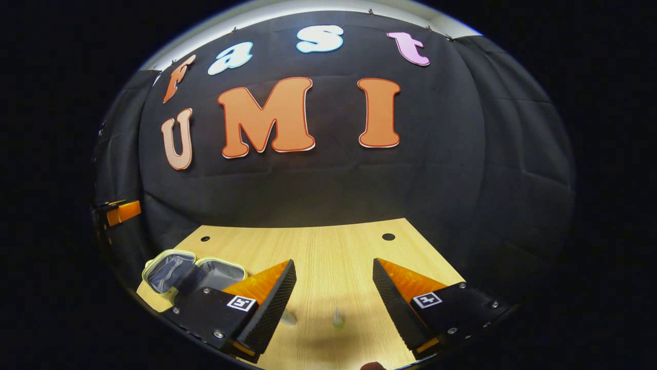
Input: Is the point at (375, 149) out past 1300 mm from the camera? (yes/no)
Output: No.
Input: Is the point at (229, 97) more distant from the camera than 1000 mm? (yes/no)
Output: No.
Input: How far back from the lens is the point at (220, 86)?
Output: Approximately 401 mm.
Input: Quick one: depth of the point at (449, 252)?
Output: About 612 mm.
